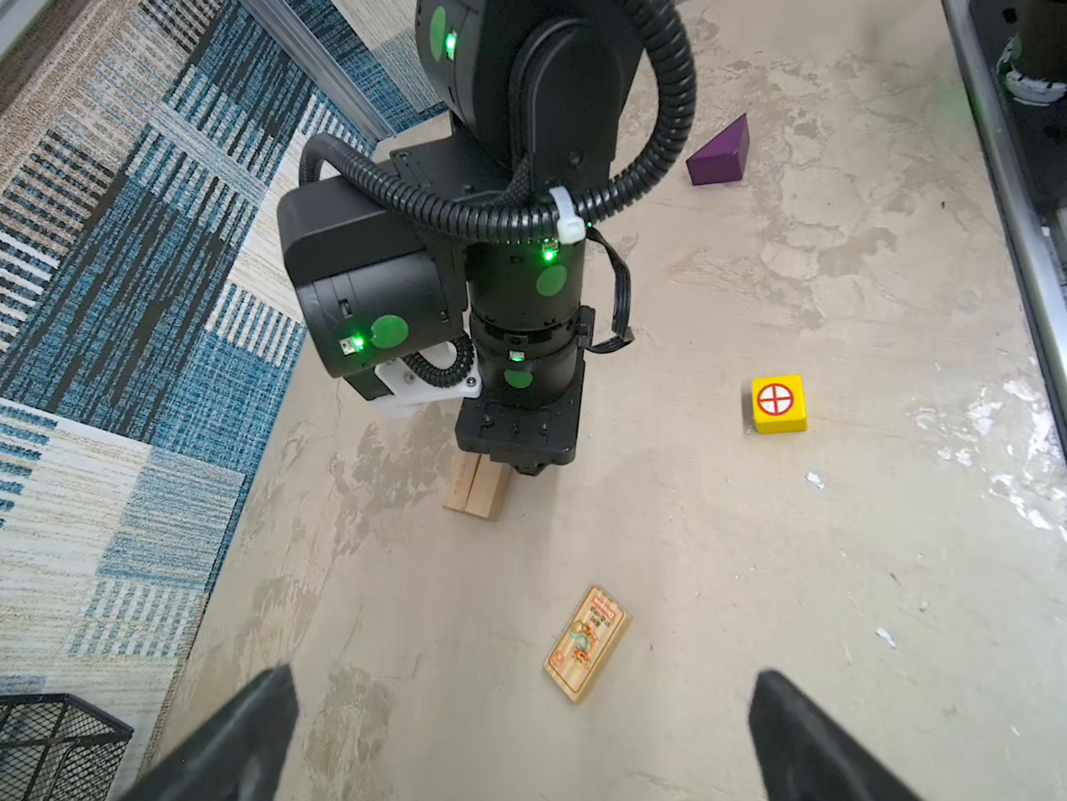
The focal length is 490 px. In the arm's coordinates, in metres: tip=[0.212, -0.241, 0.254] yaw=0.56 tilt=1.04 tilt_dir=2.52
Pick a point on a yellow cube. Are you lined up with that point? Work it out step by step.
Yellow cube: at (777, 394)
Spot straight below the gripper: (745, 632)
Error right in the picture ≈ 0.046 m
Error up in the picture ≈ 0.127 m
Picture right, in the arm's axes = (cos(yaw), sin(yaw)) = (cos(0.56), sin(0.56)) = (0.847, 0.531)
Picture up, in the arm's axes = (-sin(yaw), cos(yaw)) = (-0.531, 0.847)
Move = error right · picture right + error up · picture up = 0.046 · (0.847, 0.531) + 0.127 · (-0.531, 0.847) = (-0.028, 0.132) m
New position = tip + move = (0.212, -0.241) + (-0.028, 0.132) = (0.184, -0.109) m
Length of the move = √((-0.028)² + 0.132²) = 0.135 m
Lined up (within 0.02 m)? 0.135 ≥ 0.02, so no
